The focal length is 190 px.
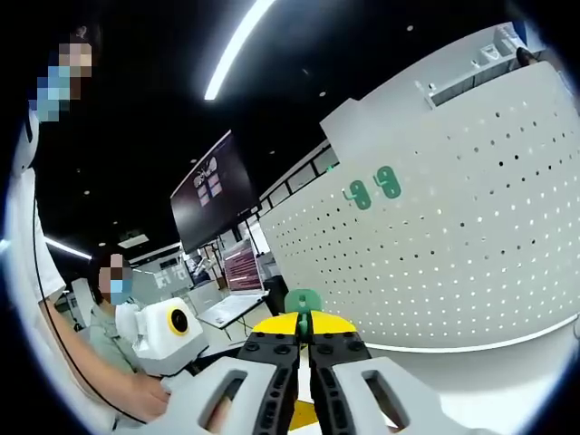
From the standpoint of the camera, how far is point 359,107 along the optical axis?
243.2 centimetres

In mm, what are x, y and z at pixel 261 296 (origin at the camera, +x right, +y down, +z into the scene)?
(-155, 288, 704)

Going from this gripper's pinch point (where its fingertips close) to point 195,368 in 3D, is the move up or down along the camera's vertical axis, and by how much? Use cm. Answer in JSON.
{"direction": "down", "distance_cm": 8.3}

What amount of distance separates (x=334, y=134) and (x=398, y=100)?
1.19 m

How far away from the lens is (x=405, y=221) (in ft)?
0.77

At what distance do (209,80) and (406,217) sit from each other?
1.86 meters

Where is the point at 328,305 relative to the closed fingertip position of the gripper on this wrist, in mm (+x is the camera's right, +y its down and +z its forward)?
(51, 131, 276)

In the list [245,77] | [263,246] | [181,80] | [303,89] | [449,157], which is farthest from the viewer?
[263,246]

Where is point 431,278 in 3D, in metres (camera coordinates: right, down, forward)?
(0.186, 0.079, 0.219)

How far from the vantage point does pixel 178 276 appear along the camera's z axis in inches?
177.97

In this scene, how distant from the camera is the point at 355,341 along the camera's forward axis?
69mm

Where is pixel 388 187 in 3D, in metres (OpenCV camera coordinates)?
(0.118, -0.049, 0.238)

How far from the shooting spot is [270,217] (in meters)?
0.47

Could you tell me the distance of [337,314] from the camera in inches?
15.36

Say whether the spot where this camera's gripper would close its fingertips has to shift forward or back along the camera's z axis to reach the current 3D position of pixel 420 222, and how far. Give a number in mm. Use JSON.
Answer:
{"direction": "forward", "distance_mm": 89}

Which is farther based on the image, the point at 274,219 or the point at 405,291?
the point at 274,219

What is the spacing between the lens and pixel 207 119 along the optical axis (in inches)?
78.01

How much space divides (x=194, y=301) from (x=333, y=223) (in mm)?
4013

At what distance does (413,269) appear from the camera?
0.785ft

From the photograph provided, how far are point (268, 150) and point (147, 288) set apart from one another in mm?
4905

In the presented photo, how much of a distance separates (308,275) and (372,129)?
2.68m

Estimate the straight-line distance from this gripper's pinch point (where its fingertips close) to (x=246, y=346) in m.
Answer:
0.07

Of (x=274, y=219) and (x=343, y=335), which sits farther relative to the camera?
(x=274, y=219)

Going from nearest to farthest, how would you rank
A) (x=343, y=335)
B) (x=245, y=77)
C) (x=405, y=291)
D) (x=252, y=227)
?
(x=343, y=335) → (x=405, y=291) → (x=245, y=77) → (x=252, y=227)

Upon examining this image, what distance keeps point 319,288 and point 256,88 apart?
2397 mm

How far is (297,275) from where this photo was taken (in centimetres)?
45.8
